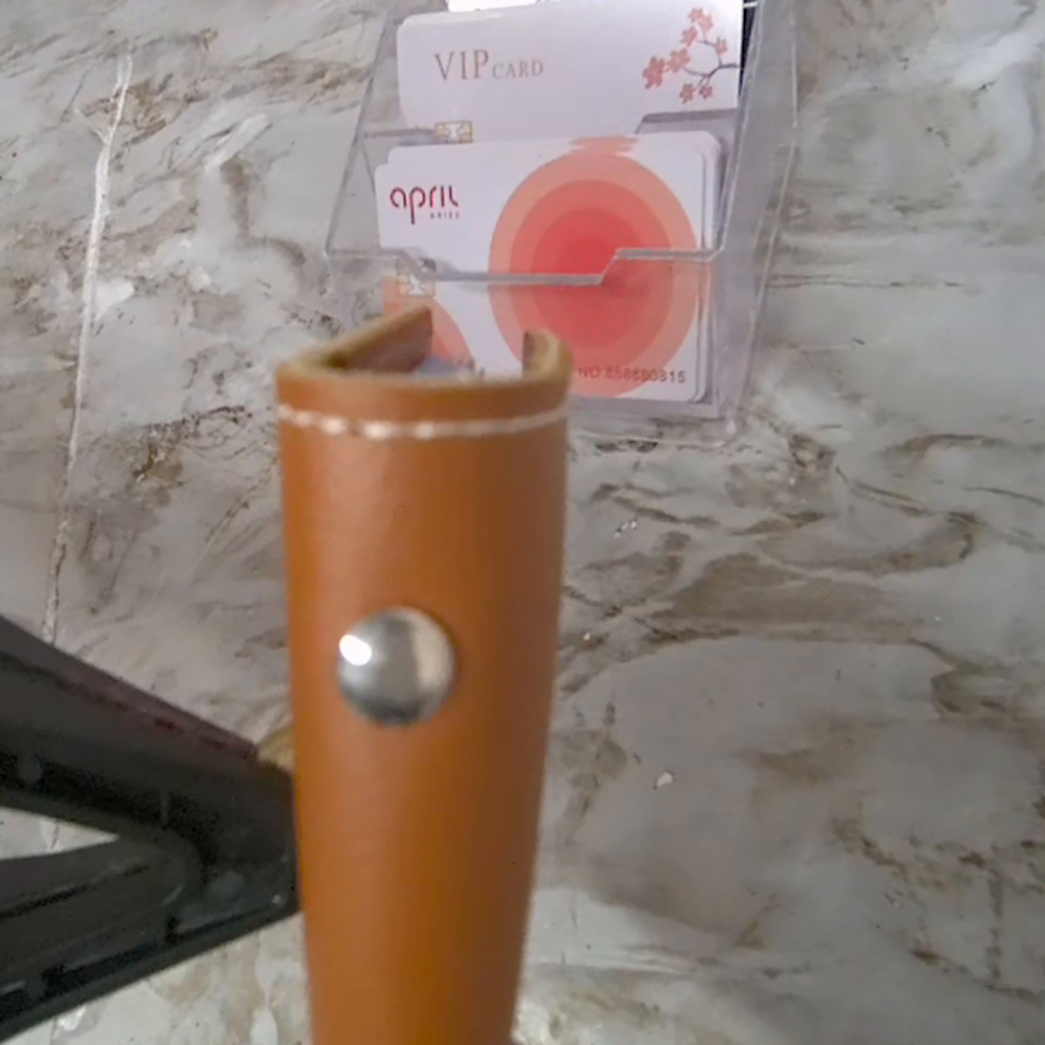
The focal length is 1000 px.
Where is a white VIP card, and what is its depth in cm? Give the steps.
Pixel: (575, 67)
Edges: (397, 87), (741, 50)
Span in the image = √((741 − 397)² + (87 − 50)²) = 346 px
Physical span ≈ 8.9 cm
Depth = focal length × physical span / span in the image = 1000 × 8.9 / 346 = 25.7 cm
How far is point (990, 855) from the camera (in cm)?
18.5
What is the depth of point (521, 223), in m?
0.25
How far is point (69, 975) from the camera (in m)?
0.11
